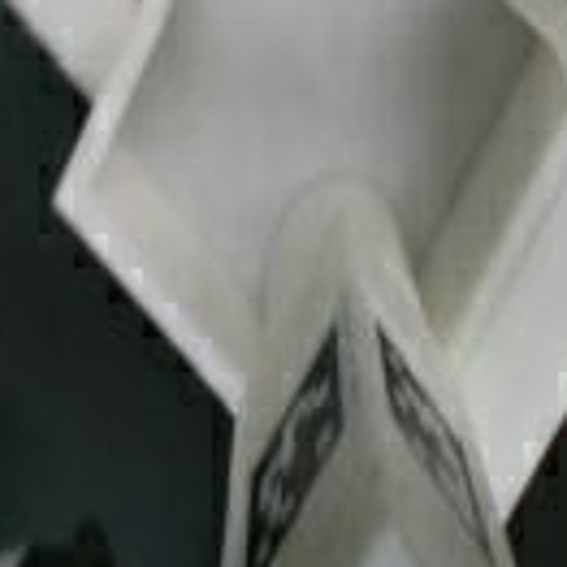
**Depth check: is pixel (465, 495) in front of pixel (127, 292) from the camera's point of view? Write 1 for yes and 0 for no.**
1

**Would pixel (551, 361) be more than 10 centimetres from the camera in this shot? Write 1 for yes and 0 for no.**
1

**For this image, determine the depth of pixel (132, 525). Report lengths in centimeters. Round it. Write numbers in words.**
Seventeen centimetres

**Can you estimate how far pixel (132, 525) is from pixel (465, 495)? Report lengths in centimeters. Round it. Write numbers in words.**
Ten centimetres

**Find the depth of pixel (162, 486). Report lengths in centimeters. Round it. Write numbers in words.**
Seventeen centimetres

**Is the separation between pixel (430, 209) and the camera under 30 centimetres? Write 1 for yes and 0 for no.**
1

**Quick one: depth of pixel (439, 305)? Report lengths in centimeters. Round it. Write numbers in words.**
Fourteen centimetres

